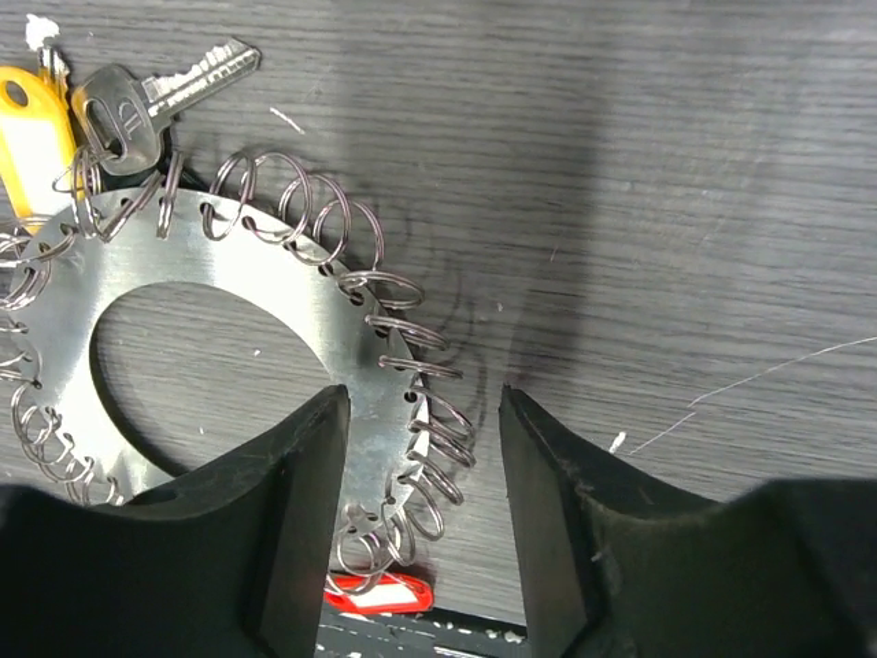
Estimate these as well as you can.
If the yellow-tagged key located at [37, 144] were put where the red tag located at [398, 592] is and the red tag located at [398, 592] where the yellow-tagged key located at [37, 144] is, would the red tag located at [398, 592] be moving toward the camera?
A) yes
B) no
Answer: A
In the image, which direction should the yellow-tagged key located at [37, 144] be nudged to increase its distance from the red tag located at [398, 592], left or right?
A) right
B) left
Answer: B
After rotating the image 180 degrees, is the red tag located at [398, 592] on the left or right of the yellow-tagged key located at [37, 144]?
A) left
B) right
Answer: A
